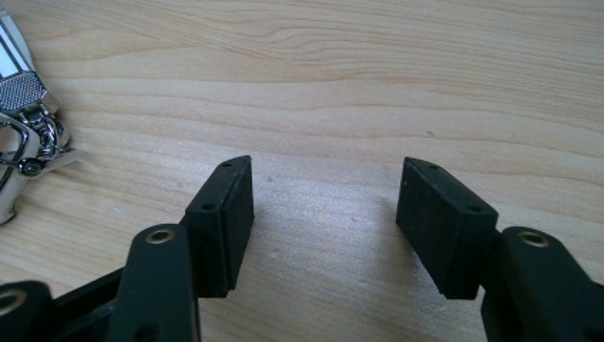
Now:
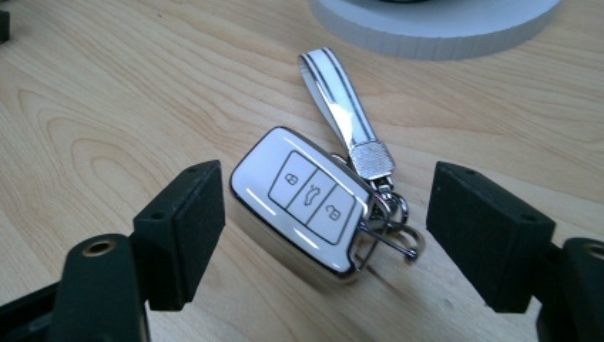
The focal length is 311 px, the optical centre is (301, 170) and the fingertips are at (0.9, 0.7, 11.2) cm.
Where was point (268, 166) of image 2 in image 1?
out of view
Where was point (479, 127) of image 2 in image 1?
[170, 44]
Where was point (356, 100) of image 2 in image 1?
[6, 35]
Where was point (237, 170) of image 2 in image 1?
out of view
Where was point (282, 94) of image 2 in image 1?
out of view
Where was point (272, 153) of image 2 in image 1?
out of view
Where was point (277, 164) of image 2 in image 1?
out of view
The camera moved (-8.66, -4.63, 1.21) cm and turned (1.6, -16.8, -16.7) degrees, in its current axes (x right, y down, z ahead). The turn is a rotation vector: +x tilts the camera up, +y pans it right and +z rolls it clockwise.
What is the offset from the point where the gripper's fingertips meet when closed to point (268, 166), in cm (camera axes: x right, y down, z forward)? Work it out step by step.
Match in image 1: out of view, so can't triangulate
Depth ≈ 12.8 cm
Right of the camera = (x − centre x) × depth / focal length = (268 − 301) × 12.8 / 311 = -1.4 cm
Down from the camera = (y − centre y) × depth / focal length = (166 − 170) × 12.8 / 311 = -0.2 cm
From the fingertips = (right, down, depth) − fingertips = (-1.4, -0.2, 12.8) − (0.9, 0.7, 11.2) = (-2.3, -0.9, 1.6) cm
Between the fingers? no
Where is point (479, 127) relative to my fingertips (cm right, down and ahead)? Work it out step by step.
Match in image 1: (170, 44)
Lens distortion: small
Without the rotation = (170, 44) rotated by (-1.6, 16.8, 16.7) degrees = (304, 44)
Disparity in x = 304 − 479 = -175 px
Pixels from centre = 304 − 301 = 3 px
Depth = (focal length × move right − pixels from centre × move ahead) / disparity = (311 × (-8.66) − 3 × 1.21) / (-175) = (-2693.26 − 3.63) / (-175) = -2696.89 / (-175) = 15.4 cm
Right of the camera = (x − centre x) × depth / focal length = (479 − 301) × 15.4 / 311 = 8.8 cm
Down from the camera = (y − centre y) × depth / focal length = (127 − 170) × 15.4 / 311 = -2.1 cm
From the fingertips = (right, down, depth) − fingertips = (8.8, -2.1, 15.4) − (0.9, 0.7, 11.2) = (7.9, -2.8, 4.2) cm
Between the fingers? no
